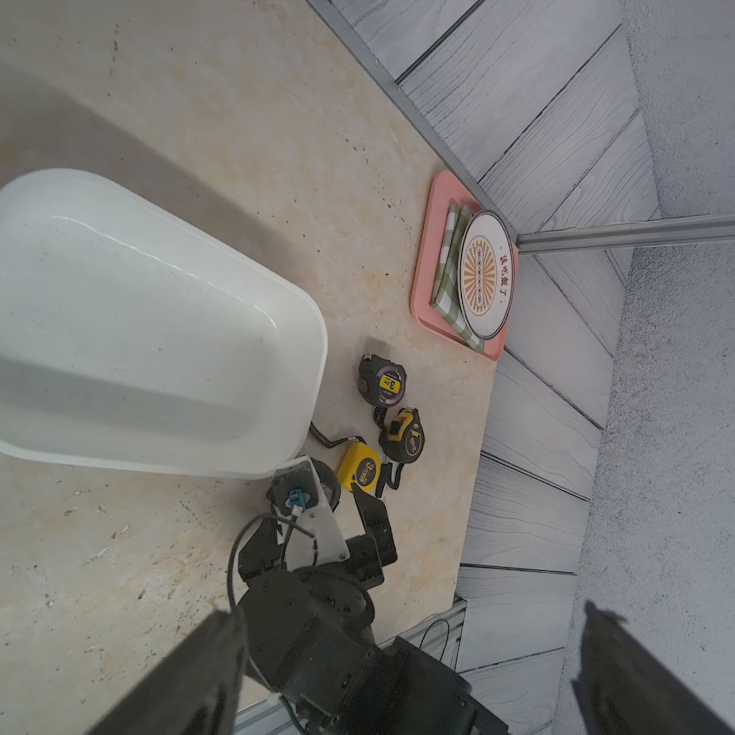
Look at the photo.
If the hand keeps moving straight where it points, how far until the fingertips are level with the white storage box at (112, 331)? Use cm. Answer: Estimated 24.0 cm.
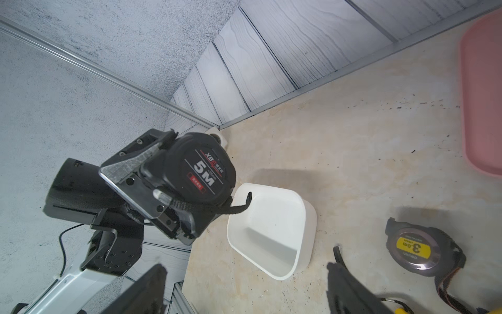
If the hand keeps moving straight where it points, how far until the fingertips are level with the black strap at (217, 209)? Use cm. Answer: Estimated 5.1 cm.
